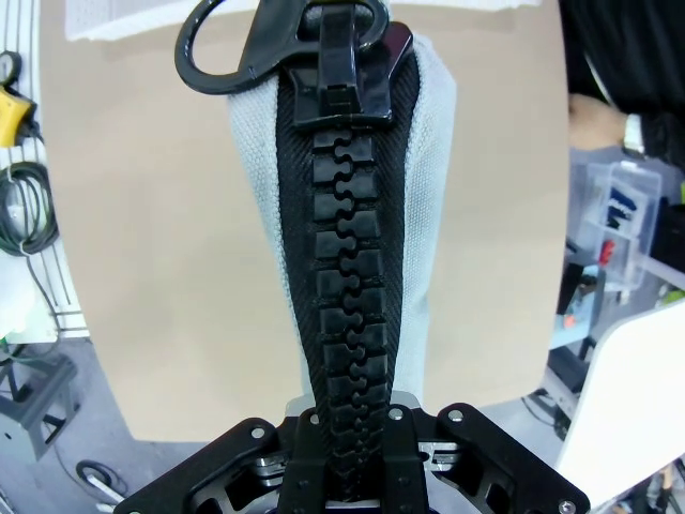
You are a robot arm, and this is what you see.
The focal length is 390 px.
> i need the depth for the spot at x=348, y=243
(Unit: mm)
78
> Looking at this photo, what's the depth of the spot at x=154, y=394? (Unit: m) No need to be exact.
0.44
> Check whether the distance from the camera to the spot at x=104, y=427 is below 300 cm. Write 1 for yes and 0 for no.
1
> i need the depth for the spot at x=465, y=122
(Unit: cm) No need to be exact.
37
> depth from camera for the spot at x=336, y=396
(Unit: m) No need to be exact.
0.09
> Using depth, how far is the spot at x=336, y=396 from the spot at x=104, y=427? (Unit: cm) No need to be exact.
194
